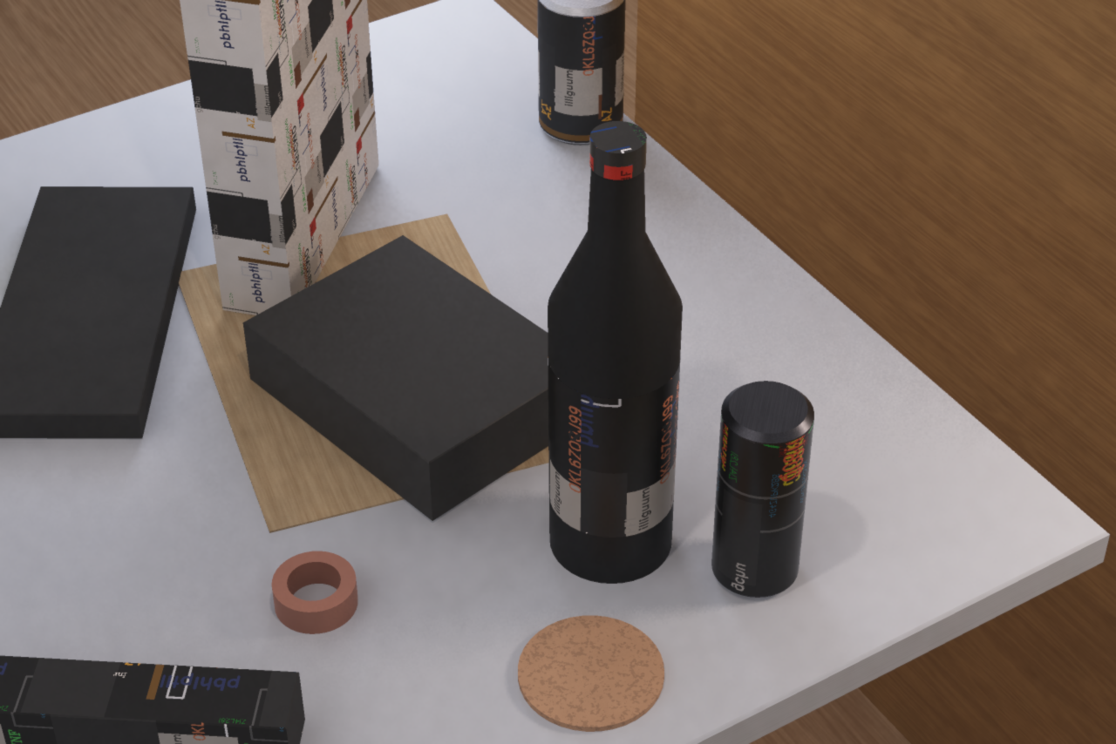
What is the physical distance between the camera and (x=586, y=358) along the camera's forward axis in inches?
45.68

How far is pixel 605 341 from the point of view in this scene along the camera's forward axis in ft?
3.77

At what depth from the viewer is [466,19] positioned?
1.76 metres

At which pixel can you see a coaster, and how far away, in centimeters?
[590, 673], 121.3 centimeters

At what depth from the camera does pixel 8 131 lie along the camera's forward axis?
108.44 inches

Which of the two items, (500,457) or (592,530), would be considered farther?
(500,457)

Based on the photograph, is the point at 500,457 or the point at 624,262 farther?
the point at 500,457

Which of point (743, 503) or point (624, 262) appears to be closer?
point (624, 262)

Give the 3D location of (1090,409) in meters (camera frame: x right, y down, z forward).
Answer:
(0.396, 0.028, 1.561)

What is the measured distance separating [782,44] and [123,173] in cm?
55.2

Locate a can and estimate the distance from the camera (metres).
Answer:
[761, 488], 1.199 metres

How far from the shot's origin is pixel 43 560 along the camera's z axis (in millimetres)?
1289

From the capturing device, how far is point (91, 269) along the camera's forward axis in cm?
147.3

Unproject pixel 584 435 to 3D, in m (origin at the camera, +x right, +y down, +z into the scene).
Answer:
(0.015, 0.036, 1.198)

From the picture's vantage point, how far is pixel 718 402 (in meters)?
1.40

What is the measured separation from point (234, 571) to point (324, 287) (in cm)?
22.2

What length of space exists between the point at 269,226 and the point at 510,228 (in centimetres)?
20.8

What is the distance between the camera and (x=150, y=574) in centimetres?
128.0

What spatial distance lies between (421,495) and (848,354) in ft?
1.06
